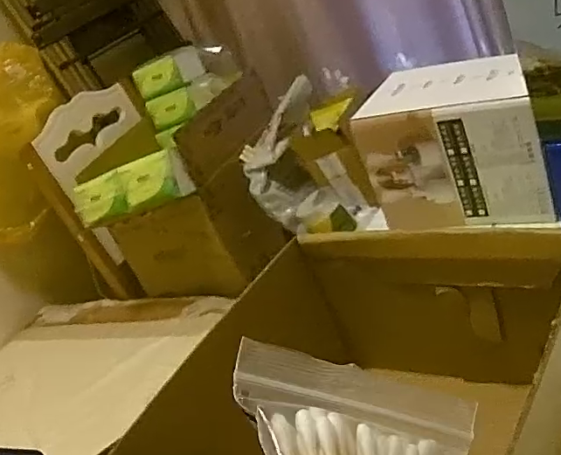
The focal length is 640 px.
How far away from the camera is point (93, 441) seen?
3.538 ft

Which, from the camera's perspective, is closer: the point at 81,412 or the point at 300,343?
the point at 300,343

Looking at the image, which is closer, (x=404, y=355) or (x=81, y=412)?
(x=404, y=355)

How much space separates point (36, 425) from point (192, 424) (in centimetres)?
98.1

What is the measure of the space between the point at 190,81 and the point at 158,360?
65.2 cm

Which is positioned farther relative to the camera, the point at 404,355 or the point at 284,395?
the point at 404,355

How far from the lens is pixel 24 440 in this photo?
1.190 meters

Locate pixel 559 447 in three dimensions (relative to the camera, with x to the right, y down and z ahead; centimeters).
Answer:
(13.7, 10.4, 28.6)

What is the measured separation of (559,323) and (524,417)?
0.062 m

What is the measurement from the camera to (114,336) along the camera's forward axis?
1.377 m

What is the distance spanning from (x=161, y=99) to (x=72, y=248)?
0.420 metres

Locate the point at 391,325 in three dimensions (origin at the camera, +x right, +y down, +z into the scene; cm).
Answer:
(8.0, 7.0, 46.5)

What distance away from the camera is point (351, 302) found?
47.7 cm

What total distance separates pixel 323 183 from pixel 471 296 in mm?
843

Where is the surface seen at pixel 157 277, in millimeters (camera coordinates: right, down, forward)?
(-263, 100, 1389)

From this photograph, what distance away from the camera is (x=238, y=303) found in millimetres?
426

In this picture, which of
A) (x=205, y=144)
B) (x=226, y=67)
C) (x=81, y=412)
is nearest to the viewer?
(x=81, y=412)

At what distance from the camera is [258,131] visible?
1.442 meters

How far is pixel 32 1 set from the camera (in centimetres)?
167.9

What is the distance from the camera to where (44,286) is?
5.530ft

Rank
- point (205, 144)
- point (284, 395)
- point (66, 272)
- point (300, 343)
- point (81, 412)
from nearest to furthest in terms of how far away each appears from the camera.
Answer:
point (284, 395)
point (300, 343)
point (81, 412)
point (205, 144)
point (66, 272)

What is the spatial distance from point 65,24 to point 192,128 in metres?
0.771

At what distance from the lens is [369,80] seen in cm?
177.0
